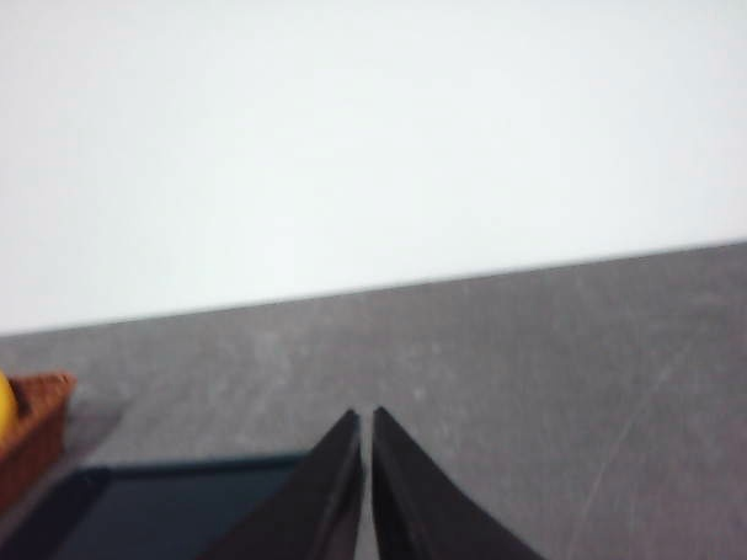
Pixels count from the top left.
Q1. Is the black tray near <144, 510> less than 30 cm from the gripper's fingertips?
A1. no

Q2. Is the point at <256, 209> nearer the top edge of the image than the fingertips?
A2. yes

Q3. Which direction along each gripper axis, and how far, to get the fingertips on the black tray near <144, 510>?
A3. left 16.8 cm; down 23.9 cm; forward 23.6 cm

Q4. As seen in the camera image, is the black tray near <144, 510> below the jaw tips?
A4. yes

